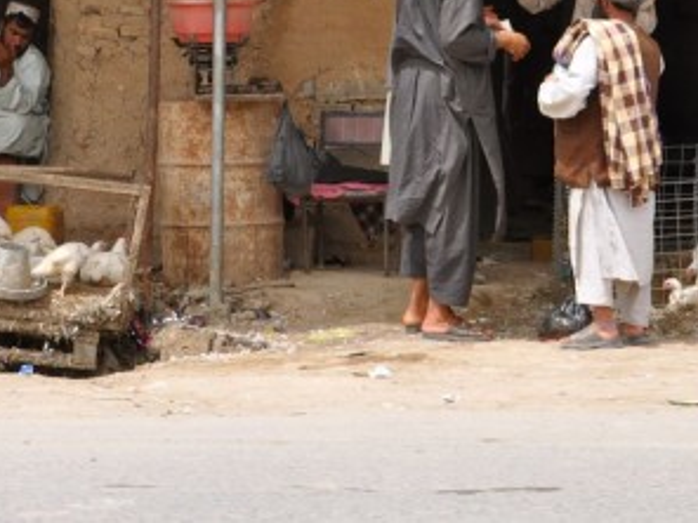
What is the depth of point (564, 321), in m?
9.531
